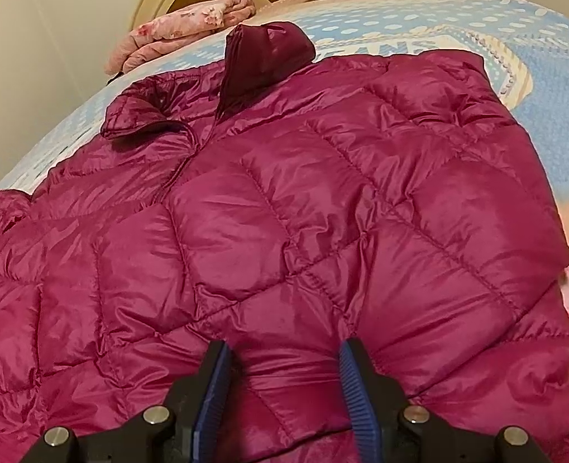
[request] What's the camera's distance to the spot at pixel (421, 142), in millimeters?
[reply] 150 millimeters.
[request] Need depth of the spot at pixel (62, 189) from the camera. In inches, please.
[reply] It's roughly 11.0 inches from the lens.
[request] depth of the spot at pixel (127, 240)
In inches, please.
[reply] It's 6.5 inches away.
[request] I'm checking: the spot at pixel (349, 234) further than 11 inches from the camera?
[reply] no
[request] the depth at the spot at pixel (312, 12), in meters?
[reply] The spot at pixel (312, 12) sits about 0.790 meters away.
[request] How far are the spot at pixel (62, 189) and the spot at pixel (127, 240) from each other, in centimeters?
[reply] Around 18.2 centimeters.
